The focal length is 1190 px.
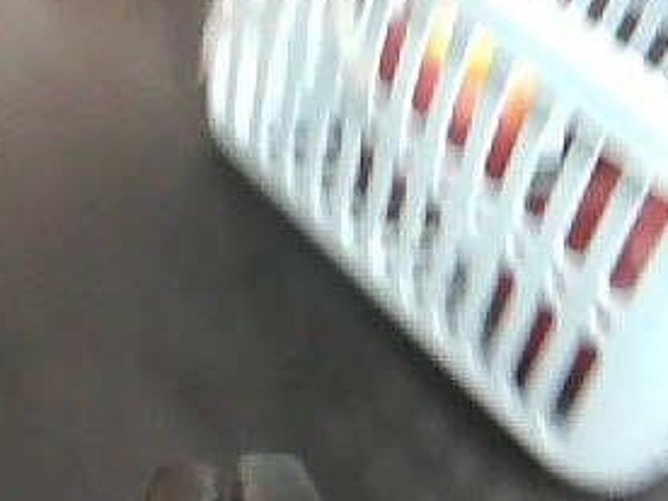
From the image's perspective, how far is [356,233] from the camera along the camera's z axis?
1.401 ft

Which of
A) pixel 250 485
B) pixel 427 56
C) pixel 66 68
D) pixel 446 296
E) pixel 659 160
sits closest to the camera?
pixel 250 485

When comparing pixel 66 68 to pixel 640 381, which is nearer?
pixel 640 381

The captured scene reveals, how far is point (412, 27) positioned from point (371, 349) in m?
0.125

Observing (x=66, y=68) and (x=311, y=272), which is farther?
(x=66, y=68)

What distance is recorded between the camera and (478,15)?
32.1cm

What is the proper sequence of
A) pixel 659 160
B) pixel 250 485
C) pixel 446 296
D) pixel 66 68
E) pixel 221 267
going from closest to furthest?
pixel 250 485, pixel 659 160, pixel 446 296, pixel 221 267, pixel 66 68

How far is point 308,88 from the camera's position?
0.408 meters

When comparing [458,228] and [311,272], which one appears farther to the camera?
[311,272]

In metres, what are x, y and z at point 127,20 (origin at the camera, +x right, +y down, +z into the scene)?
(-0.094, -0.105, 0.539)

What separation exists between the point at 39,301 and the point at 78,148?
0.085 m

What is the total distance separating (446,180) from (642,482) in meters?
0.122

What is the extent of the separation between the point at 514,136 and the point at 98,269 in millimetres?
159

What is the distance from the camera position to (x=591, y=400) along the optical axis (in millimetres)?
365

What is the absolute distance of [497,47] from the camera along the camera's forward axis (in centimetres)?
32.0

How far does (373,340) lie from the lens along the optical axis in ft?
1.406

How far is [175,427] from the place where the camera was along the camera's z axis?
381mm

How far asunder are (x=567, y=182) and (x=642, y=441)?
0.092m

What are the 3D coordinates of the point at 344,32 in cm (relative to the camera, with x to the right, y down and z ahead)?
(0.3, -6.6, 36.6)

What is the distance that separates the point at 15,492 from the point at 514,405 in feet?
0.524

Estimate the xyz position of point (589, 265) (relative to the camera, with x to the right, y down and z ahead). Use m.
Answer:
(0.070, 0.004, 0.340)

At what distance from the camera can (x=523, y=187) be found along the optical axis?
0.345 meters

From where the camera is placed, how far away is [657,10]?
0.498 m
